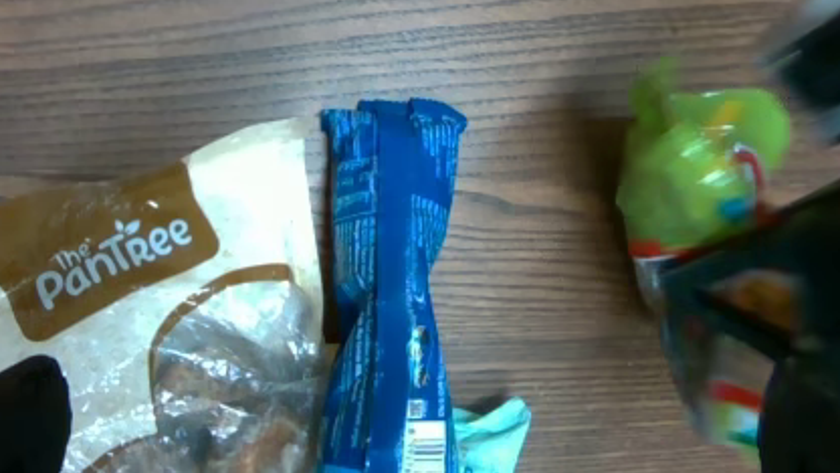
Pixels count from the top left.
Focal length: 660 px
**To reach the shiny blue foil packet at <386, 465>, how far do I go left or right, up or down, forward or back? Answer in a sentence.**
The move that takes the tool tip to the shiny blue foil packet at <386, 465>, in its own frame, is 0.6 centimetres left, 11.7 centimetres down and 8.4 centimetres forward.

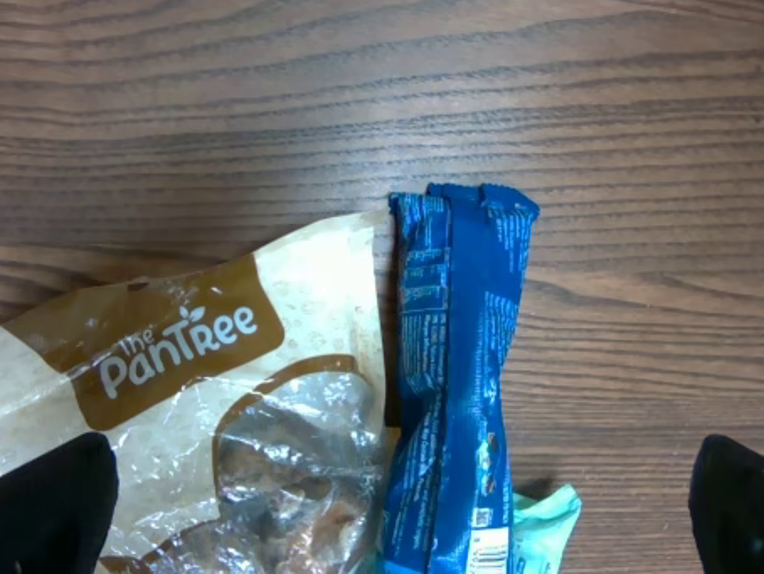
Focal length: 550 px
**To reach the teal packet at <546, 520>, how far do I go left or right, up or down, forward or back? Answer in a sentence.**
The move that takes the tool tip to the teal packet at <546, 520>, in its own frame, is 6.5 centimetres right, 12.7 centimetres down and 9.3 centimetres forward.

